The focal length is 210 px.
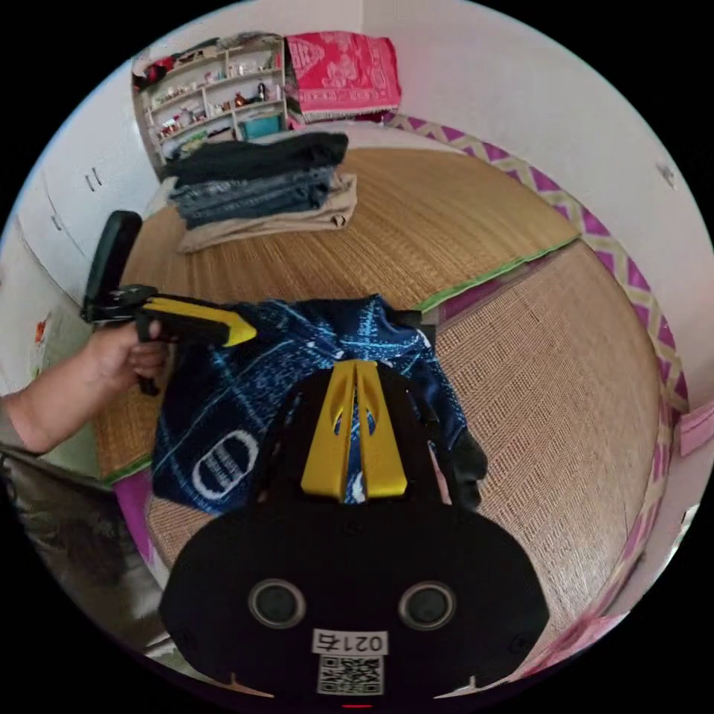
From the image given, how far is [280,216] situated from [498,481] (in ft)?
2.12

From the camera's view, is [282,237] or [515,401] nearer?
[515,401]

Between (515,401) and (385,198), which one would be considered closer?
(515,401)

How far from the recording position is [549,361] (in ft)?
1.02

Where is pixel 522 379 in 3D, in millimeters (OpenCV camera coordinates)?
(271, 24, 294)

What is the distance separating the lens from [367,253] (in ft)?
1.26

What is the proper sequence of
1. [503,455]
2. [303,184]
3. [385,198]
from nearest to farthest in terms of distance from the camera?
[503,455], [303,184], [385,198]

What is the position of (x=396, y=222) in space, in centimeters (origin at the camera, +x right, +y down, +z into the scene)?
(8.4, -34.5, 43.8)

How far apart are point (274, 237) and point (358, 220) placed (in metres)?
0.20

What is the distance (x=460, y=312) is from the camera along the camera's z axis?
1.098 ft

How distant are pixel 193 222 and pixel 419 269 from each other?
561 mm

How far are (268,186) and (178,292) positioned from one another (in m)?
0.30

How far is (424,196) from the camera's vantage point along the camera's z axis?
0.51 metres

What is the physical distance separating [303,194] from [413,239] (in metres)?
0.26

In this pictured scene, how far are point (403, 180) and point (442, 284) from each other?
21.02 inches

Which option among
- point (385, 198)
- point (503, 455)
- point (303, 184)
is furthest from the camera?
point (385, 198)

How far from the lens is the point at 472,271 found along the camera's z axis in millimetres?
379

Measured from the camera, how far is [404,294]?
343 millimetres

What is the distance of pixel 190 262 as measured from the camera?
0.37 metres

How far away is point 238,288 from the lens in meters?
0.35

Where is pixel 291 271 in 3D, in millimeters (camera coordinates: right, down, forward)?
(-131, -175, 359)

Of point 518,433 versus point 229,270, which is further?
point 229,270

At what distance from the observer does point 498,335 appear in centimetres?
32.3
